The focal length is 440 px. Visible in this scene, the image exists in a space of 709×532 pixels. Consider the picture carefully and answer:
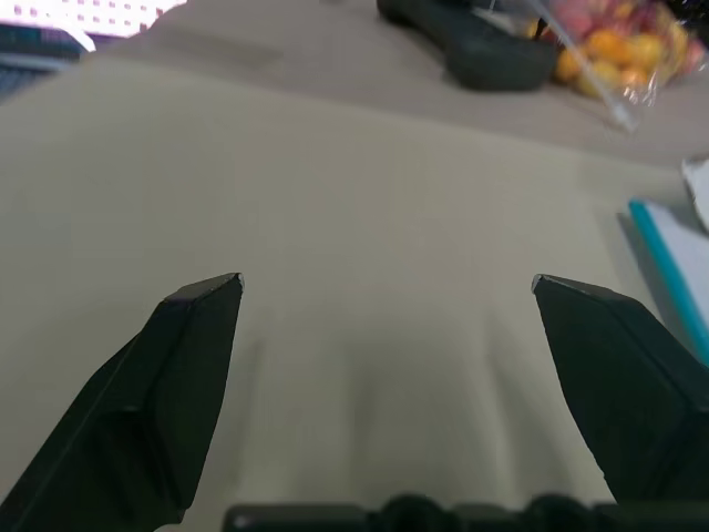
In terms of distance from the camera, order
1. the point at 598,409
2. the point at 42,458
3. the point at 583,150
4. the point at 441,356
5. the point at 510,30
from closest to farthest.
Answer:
1. the point at 42,458
2. the point at 598,409
3. the point at 441,356
4. the point at 583,150
5. the point at 510,30

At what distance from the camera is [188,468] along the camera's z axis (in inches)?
2.78

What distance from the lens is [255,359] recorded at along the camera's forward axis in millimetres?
125

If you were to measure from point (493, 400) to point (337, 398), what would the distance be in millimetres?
45

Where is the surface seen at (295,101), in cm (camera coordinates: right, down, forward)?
(-3.4, -10.3, 26.4)

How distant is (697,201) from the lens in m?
0.190

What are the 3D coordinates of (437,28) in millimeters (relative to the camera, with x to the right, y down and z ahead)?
(69, -195, 347)

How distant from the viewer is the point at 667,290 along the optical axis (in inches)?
6.78

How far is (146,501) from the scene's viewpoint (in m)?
0.065

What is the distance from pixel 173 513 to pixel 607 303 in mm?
82

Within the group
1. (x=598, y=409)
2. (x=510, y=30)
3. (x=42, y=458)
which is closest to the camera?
(x=42, y=458)

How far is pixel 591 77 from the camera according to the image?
304 mm

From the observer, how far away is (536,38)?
0.316m

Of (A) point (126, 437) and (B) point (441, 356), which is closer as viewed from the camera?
(A) point (126, 437)

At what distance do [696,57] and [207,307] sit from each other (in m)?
0.452

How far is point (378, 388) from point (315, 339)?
24 millimetres

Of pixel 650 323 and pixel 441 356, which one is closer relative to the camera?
pixel 650 323

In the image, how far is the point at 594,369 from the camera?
3.11 inches

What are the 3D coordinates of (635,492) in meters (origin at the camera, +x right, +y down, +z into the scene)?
(0.046, 0.036, 0.069)

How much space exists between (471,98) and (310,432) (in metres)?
0.275

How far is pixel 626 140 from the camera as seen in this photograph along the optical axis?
0.289 m

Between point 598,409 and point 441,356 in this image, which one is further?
point 441,356

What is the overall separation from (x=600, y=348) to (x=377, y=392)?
6.3 centimetres
